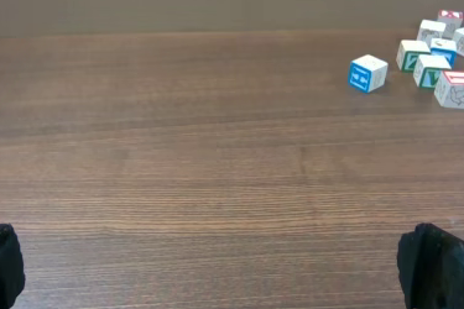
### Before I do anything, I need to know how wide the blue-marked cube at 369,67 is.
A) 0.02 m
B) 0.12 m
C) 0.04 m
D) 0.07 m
C

